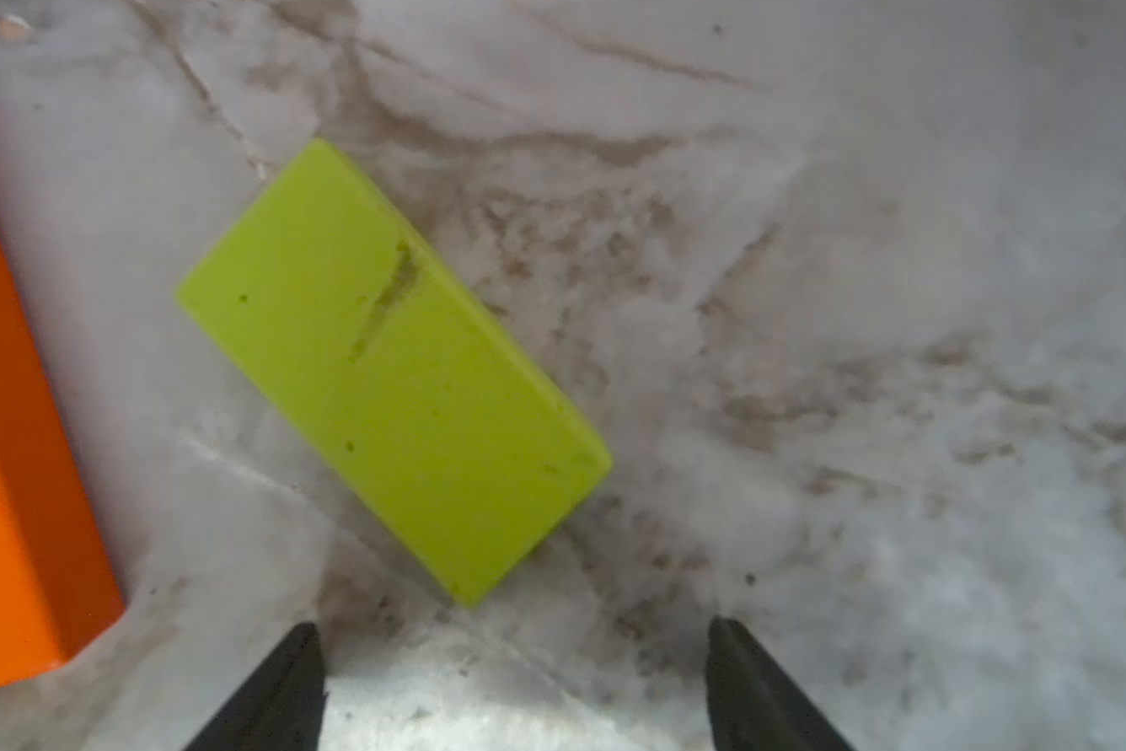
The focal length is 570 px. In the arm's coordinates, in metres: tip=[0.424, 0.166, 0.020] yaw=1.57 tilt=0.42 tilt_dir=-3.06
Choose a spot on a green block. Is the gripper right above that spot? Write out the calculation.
Green block: pixel (330, 302)
Where the gripper would land: (522, 644)
Error right in the picture ≈ -0.027 m
Error up in the picture ≈ 0.054 m
Picture right, in the arm's axes = (cos(yaw), sin(yaw)) = (cos(1.57), sin(1.57)) = (0.001, 1.000)
Picture up, in the arm's axes = (-sin(yaw), cos(yaw)) = (-1.000, 0.001)
Move = error right × picture right + error up × picture up = -0.027 × (0.001, 1.000) + 0.054 × (-1.000, 0.001) = (-0.054, -0.027) m
New position = tip + move = (0.424, 0.166) + (-0.054, -0.027) = (0.370, 0.139) m
Distance to move = √((-0.054)² + (-0.027)²) = 0.060 m
Lined up (within 0.02 m)? 0.060 ≥ 0.02, so no
